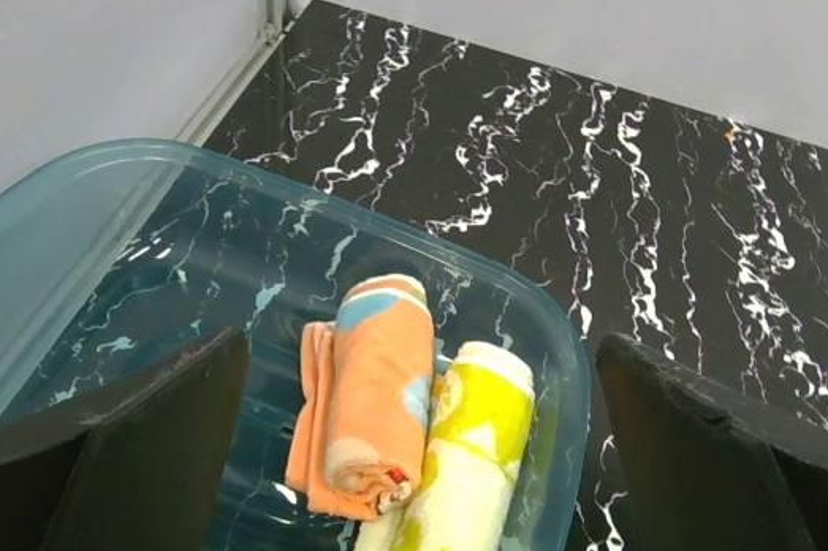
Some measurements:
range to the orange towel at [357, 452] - 12 inches
